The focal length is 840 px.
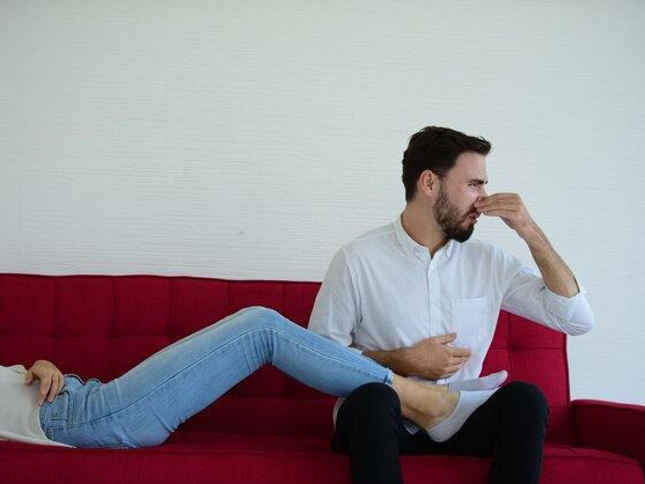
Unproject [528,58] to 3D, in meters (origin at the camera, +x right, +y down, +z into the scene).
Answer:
(0.82, -0.73, 3.31)

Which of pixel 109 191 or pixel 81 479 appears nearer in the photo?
pixel 81 479

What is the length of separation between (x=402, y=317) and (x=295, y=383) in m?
0.49

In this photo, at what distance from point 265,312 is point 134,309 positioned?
69 cm

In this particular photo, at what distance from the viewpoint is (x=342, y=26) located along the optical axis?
10.6 ft

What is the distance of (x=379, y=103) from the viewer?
321 centimetres

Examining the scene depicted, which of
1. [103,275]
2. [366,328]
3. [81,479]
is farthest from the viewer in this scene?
[103,275]

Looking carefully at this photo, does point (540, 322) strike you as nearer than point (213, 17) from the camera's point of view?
Yes

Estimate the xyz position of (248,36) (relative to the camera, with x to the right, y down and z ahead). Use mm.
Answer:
(-282, -781, 3178)

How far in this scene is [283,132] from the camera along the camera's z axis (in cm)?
316

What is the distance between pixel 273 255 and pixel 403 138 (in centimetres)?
67

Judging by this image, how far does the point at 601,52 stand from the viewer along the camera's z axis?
11.0 ft

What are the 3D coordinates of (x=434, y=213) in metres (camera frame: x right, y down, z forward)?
(0.34, -0.08, 2.50)

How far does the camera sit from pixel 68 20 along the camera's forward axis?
10.2ft

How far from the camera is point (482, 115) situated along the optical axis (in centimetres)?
326

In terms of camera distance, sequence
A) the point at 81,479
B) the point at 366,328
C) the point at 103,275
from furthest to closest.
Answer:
the point at 103,275 > the point at 366,328 > the point at 81,479

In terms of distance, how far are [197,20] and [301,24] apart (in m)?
0.40

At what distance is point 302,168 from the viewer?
3.16 meters

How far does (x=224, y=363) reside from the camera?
85.4 inches

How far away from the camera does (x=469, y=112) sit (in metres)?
3.26

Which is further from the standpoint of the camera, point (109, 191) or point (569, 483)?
point (109, 191)

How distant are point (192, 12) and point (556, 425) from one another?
197 centimetres

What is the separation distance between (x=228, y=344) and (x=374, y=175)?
4.06 feet
